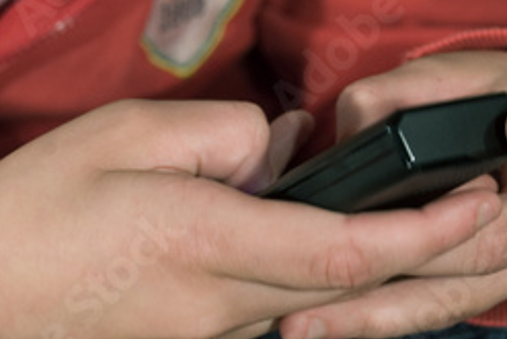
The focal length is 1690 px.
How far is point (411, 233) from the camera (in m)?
0.535
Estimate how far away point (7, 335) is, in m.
0.595
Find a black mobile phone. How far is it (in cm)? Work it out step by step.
Pixel: (405, 157)
Opposite edges: (263, 196), (505, 124)
Size in the image = sqrt((505 - 263)^2 + (196 - 124)^2) = 252 px
True size: about 7.8 cm
Distance = focal length * true size / size in the image = 1690 * 7.8 / 252 = 52.3 cm
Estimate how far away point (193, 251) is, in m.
0.549
